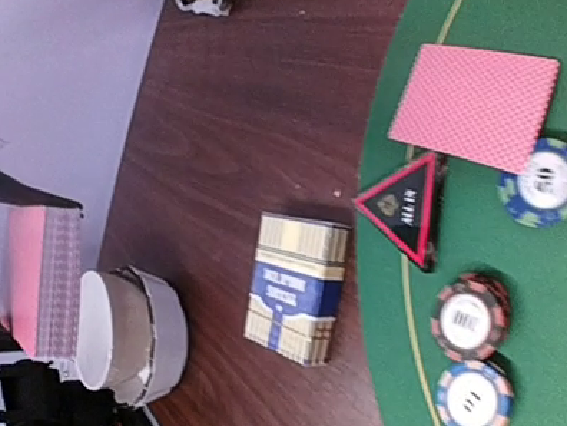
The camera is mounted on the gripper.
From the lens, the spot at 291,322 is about 308 millimetres away.
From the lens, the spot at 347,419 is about 287 millimetres away.
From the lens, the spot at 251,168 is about 391 millimetres away.
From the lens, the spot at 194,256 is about 441 millimetres away.
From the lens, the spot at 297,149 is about 352 millimetres away.
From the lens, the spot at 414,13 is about 282 millimetres away.
